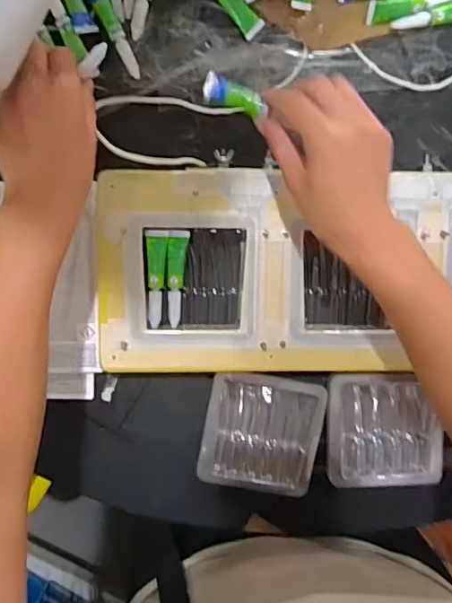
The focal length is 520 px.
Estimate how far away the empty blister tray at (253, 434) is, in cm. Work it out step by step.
Edges: (272, 375), (251, 489)
Real size ≈ 10.6 cm
Size in the image = √((272 − 251)² + (489 − 375)²) = 116 px
Distance from the camera = focal length × real size ÷ size in the image = 520 × 10.6 ÷ 116 = 47.5 cm
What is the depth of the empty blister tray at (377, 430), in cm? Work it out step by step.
Edges: (326, 430), (443, 431)
Real size ≈ 10.8 cm
Size in the image = √((443 − 326)² + (431 − 430)²) = 117 px
Distance from the camera = focal length × real size ÷ size in the image = 520 × 10.8 ÷ 117 = 48.0 cm
